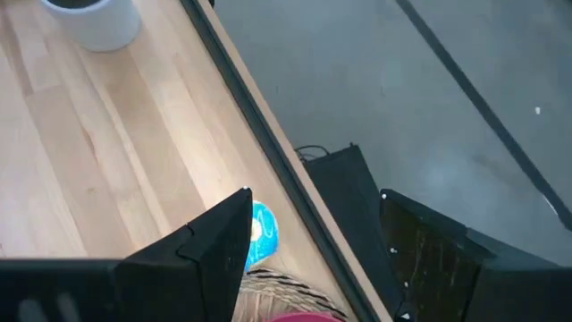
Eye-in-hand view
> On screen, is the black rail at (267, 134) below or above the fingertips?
Above
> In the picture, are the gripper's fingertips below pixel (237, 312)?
No
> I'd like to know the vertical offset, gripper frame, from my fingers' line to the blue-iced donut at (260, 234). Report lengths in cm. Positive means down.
14.5
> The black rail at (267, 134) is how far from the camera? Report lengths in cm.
39.6
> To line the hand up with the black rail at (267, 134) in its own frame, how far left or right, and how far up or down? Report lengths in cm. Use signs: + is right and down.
-3.7, 5.1
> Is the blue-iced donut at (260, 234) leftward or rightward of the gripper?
left
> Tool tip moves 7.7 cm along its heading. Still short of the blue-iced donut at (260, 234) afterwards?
Yes
